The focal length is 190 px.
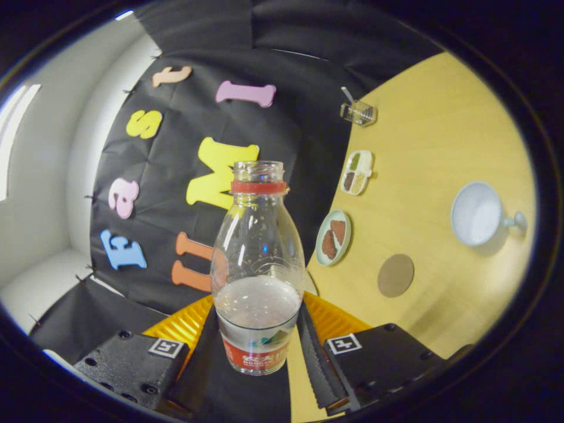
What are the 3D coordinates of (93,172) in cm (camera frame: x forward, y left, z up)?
(82.5, 128.7, 34.5)

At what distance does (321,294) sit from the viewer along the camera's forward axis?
58.2cm

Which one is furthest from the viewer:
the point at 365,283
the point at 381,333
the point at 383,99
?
the point at 383,99

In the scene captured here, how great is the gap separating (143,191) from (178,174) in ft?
0.799

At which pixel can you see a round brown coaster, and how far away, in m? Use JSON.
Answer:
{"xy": [395, 274], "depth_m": 0.327}

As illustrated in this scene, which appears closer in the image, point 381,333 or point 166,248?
point 381,333

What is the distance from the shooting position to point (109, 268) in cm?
85.6

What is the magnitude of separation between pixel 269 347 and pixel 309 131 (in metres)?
0.882

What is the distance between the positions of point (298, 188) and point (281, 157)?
0.173 meters

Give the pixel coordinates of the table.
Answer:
(437, 146)

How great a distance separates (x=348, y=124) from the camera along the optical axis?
802 millimetres

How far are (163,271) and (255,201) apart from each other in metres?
1.045

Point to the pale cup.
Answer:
(478, 214)

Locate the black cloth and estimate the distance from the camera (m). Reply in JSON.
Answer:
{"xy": [166, 194], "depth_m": 0.826}

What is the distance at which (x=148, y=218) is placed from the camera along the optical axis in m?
0.836

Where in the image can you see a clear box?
(359, 111)

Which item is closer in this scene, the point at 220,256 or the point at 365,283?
the point at 220,256

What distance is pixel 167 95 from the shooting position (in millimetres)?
773

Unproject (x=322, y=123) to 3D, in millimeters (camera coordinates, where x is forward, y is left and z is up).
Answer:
(797, -204, 469)

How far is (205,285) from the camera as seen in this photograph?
0.848m

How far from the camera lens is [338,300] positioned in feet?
1.567

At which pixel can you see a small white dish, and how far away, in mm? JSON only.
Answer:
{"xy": [357, 172], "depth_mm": 604}

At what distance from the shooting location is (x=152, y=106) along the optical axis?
0.780m
